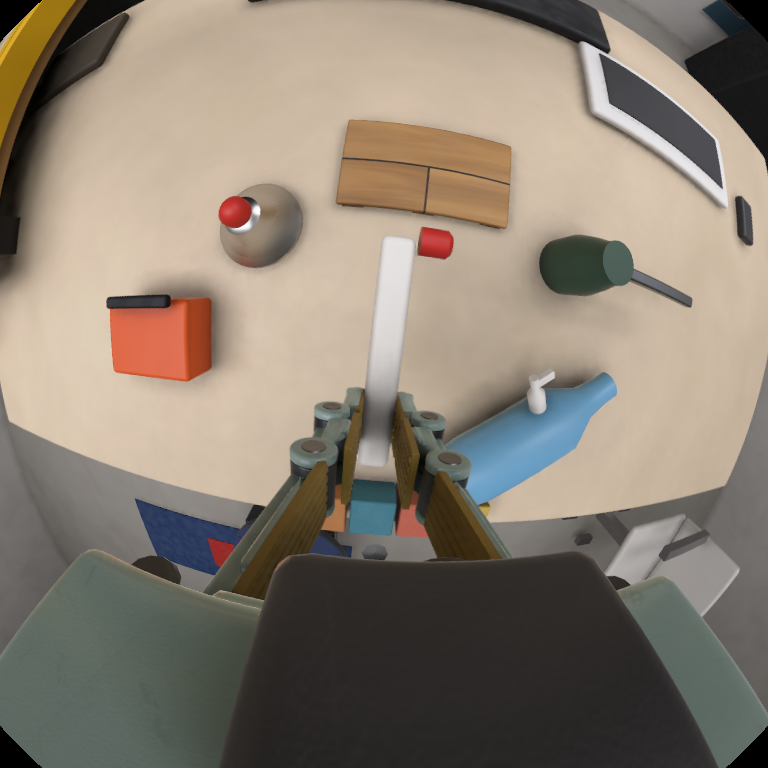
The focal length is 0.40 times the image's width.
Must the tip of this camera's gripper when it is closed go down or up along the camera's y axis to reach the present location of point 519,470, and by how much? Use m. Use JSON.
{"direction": "down", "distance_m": 0.066}

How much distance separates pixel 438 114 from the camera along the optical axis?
26.3cm

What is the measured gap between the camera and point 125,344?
27.4 cm

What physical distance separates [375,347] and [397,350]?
1.4 centimetres

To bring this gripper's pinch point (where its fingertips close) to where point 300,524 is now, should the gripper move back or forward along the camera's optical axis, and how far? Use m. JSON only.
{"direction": "back", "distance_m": 0.112}

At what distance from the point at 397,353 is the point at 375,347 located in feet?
0.048

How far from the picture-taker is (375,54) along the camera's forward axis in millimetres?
232

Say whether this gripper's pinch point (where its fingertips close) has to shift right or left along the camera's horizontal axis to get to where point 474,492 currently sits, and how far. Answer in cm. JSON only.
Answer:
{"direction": "right", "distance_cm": 10.0}

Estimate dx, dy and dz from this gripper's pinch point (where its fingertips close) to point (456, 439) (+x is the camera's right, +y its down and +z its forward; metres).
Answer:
(0.086, 0.037, 0.136)

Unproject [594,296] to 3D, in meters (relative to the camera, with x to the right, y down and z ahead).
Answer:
(0.273, -0.114, 0.327)

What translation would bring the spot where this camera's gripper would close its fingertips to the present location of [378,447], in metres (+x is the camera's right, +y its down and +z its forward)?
(0.000, 0.018, 0.010)

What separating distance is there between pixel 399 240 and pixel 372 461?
5.91 inches

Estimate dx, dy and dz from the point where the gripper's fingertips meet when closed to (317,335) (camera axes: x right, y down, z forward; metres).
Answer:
(-0.070, -0.080, 0.135)

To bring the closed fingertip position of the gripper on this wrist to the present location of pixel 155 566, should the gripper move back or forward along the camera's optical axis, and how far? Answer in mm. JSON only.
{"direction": "back", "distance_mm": 166}

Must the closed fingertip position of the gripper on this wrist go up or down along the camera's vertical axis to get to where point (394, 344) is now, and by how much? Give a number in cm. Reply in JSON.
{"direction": "up", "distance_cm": 5.1}

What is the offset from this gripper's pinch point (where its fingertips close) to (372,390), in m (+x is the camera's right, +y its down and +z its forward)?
(-0.003, -0.022, -0.001)

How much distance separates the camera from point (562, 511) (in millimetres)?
424

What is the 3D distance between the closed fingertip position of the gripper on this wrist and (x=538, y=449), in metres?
0.196

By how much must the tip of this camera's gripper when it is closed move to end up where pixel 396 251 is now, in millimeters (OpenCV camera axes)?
(12, -108, -25)

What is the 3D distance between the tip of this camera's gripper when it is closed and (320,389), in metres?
0.169
